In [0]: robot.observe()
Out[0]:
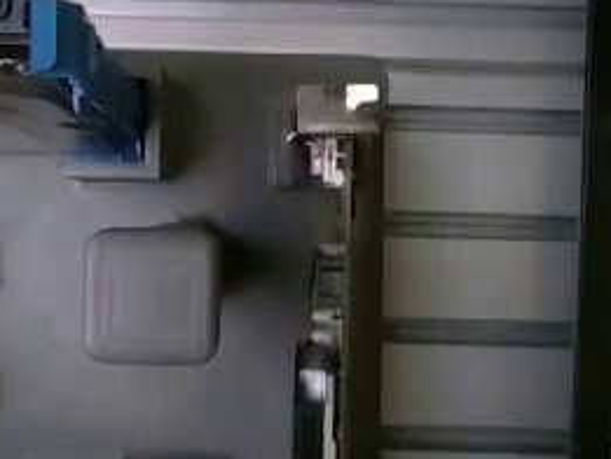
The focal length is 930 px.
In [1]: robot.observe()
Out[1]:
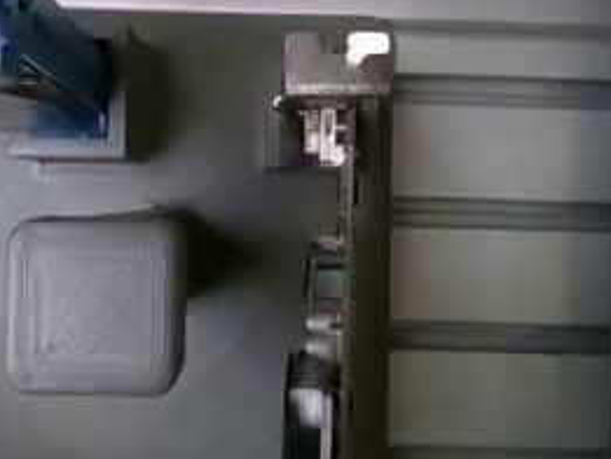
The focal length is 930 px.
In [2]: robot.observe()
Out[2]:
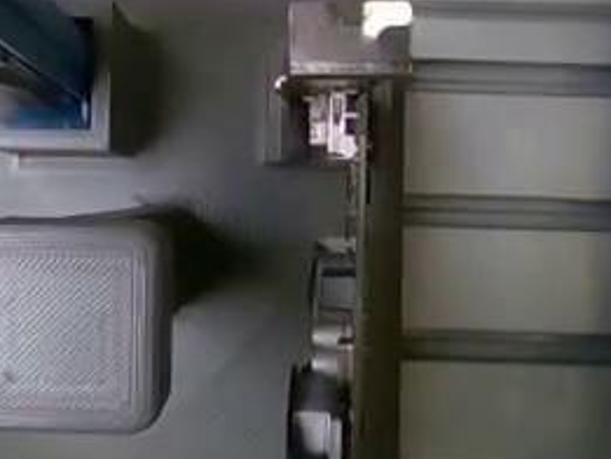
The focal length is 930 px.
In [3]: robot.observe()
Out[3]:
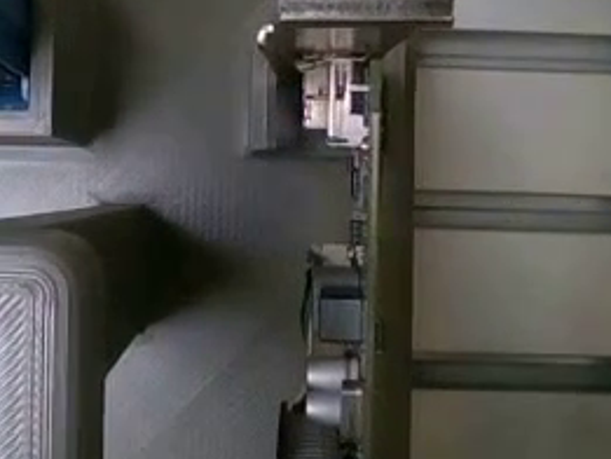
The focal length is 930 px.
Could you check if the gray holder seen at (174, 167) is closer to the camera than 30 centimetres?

Yes

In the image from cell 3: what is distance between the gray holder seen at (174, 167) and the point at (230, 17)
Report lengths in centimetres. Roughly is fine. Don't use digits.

Four centimetres

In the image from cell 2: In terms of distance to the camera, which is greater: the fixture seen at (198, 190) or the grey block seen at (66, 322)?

The fixture

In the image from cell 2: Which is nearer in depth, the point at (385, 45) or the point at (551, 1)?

The point at (385, 45)

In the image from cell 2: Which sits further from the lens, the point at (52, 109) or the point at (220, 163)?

The point at (220, 163)

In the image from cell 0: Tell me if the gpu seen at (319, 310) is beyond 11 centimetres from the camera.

Yes

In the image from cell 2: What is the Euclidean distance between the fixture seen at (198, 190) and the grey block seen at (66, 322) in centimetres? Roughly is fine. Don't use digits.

Fourteen centimetres

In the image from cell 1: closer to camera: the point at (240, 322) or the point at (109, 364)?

The point at (109, 364)

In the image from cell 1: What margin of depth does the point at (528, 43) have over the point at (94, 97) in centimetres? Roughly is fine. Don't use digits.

Six centimetres

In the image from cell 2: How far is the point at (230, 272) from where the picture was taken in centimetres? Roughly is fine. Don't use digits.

Twenty-seven centimetres

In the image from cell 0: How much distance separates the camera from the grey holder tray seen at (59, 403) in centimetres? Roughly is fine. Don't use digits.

Thirty-three centimetres

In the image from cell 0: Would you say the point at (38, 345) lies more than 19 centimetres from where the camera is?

Yes

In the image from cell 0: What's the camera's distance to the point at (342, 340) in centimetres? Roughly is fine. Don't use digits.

Twenty-seven centimetres

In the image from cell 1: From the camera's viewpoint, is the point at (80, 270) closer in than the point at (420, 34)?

Yes

